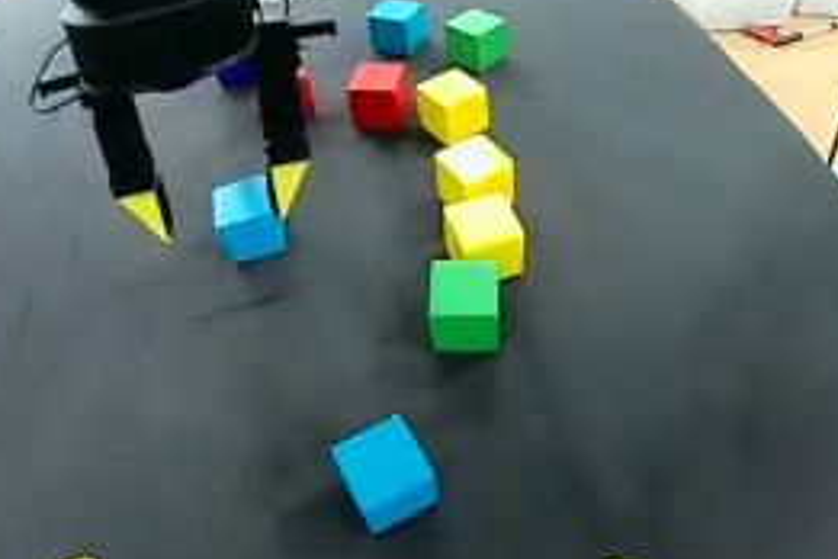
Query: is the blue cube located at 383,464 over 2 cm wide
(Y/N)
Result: Y
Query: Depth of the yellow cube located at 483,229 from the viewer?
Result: about 31 cm
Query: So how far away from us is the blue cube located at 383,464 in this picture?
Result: about 25 cm
